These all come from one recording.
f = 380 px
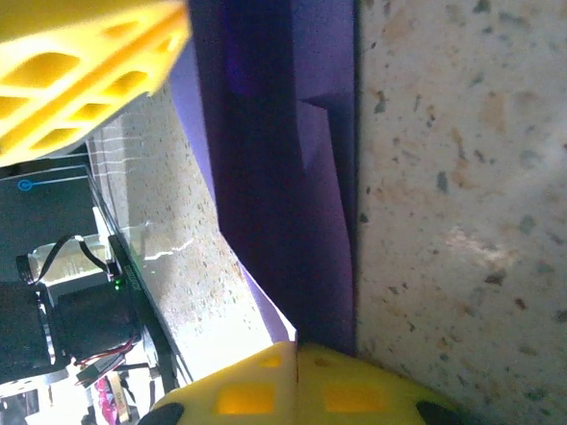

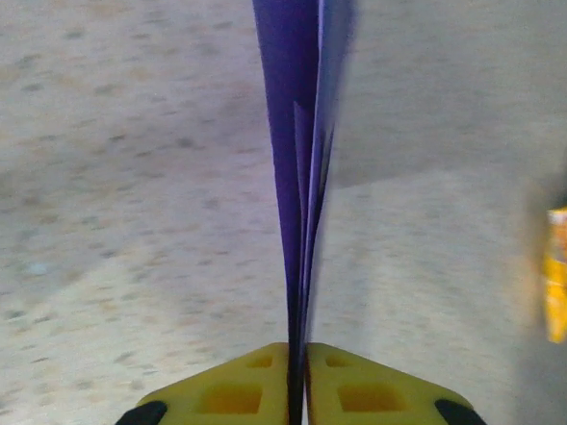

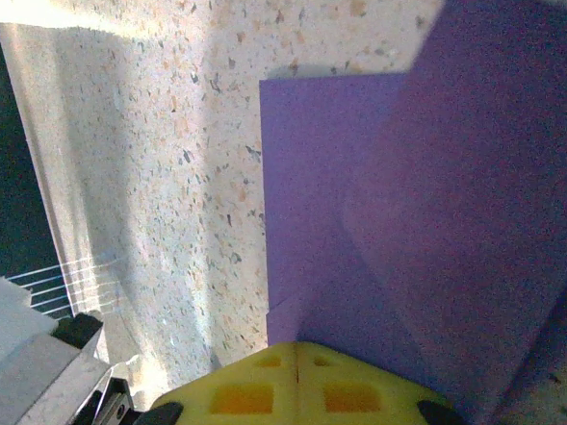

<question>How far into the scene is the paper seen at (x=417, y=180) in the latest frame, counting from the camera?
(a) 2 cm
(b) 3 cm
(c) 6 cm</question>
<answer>(c)</answer>
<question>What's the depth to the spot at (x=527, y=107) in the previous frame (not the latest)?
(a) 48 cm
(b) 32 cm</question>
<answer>(b)</answer>
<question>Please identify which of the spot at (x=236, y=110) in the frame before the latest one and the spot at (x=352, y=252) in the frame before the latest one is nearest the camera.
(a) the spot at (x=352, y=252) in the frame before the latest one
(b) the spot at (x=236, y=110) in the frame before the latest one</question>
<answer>(b)</answer>
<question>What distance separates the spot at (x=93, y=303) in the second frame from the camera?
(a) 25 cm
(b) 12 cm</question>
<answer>(b)</answer>
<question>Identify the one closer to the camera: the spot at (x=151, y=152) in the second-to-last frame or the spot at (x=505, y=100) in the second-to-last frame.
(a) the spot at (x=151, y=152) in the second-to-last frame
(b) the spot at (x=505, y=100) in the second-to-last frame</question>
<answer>(a)</answer>
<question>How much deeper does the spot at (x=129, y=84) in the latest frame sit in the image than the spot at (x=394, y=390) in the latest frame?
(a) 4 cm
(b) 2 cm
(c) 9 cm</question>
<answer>(c)</answer>
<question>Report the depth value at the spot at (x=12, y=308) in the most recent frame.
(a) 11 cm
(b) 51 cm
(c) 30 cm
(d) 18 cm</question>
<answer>(a)</answer>
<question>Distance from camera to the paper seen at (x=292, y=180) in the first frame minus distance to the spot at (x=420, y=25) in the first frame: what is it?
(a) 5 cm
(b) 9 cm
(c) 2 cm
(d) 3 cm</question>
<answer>(d)</answer>
